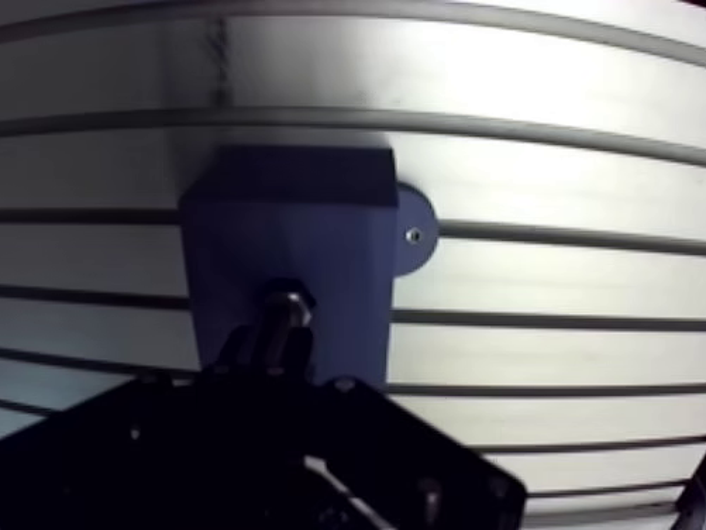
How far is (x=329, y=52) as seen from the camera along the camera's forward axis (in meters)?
0.21

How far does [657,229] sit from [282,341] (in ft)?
0.65

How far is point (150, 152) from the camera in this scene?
9.39 inches

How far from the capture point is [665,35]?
19.9cm

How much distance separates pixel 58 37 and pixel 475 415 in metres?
0.30

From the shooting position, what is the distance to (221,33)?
0.21m

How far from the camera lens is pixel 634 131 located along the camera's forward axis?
221 millimetres

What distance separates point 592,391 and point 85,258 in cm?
30.3

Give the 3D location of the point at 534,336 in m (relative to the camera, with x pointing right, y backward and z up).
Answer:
(0.098, -0.278, -0.038)

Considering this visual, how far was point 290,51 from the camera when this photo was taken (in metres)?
0.21

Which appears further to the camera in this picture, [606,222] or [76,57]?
[606,222]

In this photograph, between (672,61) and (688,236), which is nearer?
(672,61)

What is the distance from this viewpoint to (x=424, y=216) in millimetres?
239

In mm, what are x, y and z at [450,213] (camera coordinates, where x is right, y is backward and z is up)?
(45, -246, 24)

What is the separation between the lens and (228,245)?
18.1 cm

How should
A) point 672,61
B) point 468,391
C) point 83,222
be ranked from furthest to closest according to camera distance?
point 468,391
point 83,222
point 672,61

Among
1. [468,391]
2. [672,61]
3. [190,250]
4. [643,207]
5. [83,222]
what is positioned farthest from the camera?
[468,391]

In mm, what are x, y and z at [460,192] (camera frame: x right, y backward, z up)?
(48, -241, 33)

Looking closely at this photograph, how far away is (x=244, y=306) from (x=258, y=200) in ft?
0.13

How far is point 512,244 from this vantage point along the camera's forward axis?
25.3 centimetres

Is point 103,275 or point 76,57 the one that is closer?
point 76,57

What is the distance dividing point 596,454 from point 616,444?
0.02 m

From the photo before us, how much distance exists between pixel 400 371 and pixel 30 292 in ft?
0.74
